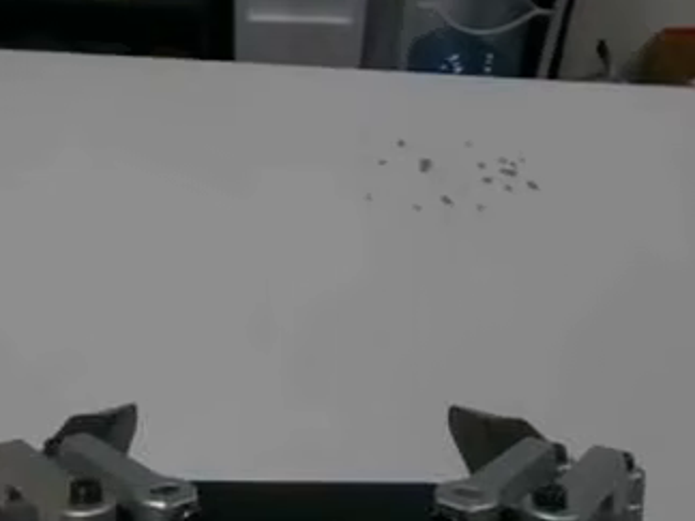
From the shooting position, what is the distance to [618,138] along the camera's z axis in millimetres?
530

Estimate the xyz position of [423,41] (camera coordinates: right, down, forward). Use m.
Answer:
(0.181, -0.536, 1.744)

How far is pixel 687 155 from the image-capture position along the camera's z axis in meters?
0.516

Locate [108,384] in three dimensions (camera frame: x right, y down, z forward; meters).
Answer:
(-0.108, 0.056, 0.307)

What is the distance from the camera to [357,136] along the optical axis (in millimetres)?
505

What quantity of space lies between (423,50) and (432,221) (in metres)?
1.405

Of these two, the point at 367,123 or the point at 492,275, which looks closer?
the point at 492,275

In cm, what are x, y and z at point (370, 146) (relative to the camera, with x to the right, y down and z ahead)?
(1.4, -7.9, 49.5)

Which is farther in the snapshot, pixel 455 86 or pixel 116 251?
pixel 455 86

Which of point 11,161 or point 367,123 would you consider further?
point 367,123

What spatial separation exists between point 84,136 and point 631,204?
0.366 metres

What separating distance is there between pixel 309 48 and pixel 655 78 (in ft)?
3.151

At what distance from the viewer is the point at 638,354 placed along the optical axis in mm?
357

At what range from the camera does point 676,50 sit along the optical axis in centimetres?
197.2

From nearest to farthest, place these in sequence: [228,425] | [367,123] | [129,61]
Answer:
[228,425], [367,123], [129,61]

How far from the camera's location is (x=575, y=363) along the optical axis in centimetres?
34.9

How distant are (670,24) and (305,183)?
192.4cm

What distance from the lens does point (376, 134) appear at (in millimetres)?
510

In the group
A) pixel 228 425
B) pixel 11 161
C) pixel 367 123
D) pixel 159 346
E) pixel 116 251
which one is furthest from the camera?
pixel 367 123

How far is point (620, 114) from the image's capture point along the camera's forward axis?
561 millimetres

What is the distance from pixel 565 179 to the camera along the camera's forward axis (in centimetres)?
48.1

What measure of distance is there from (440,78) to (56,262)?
356mm

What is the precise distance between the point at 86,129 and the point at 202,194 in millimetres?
121
